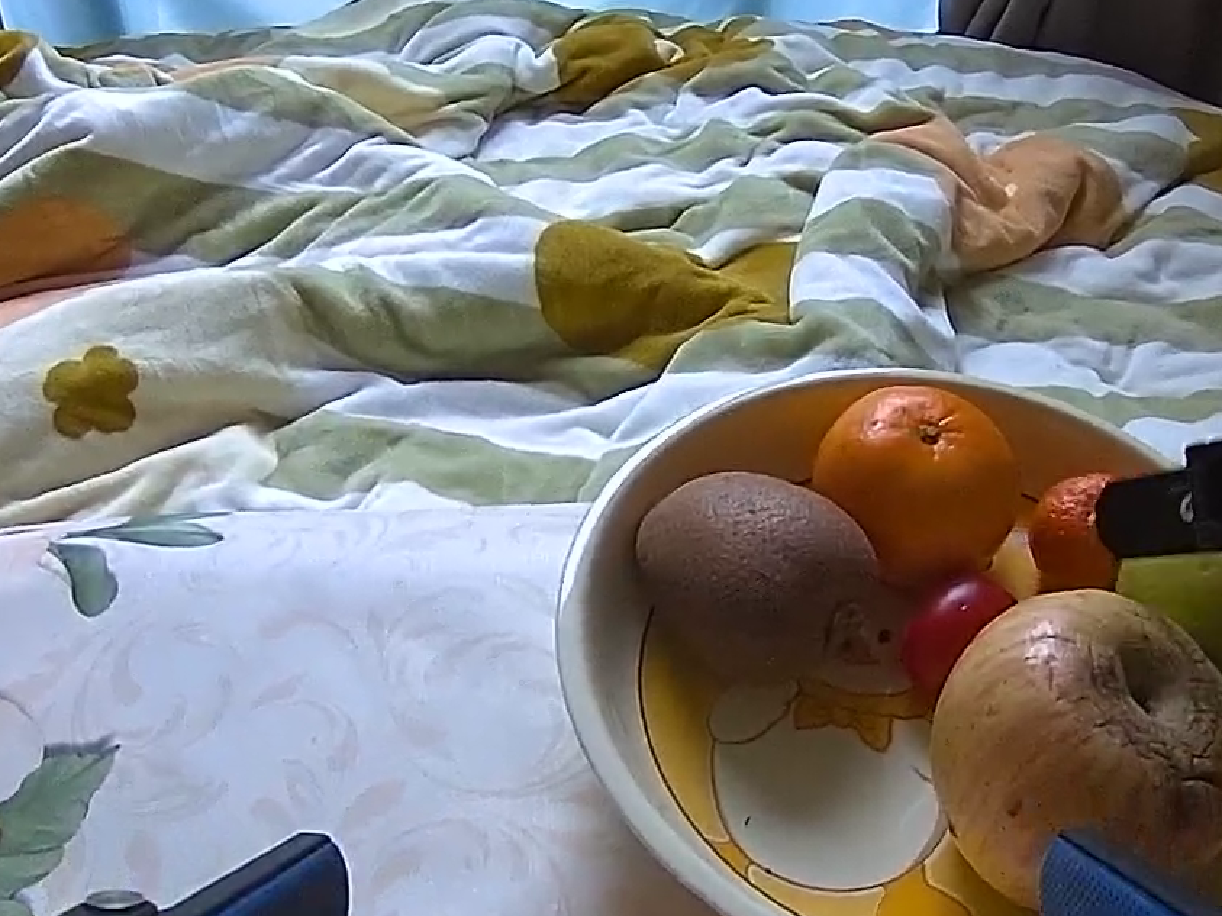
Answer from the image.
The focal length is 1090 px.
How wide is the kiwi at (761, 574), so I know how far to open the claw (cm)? Maybe 5.6 centimetres.
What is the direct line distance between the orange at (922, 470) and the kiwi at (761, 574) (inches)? Roughly 2.1 inches in a straight line.
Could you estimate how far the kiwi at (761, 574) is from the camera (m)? Close to 0.253 metres.
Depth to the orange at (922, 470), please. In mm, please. Depth: 272 millimetres.
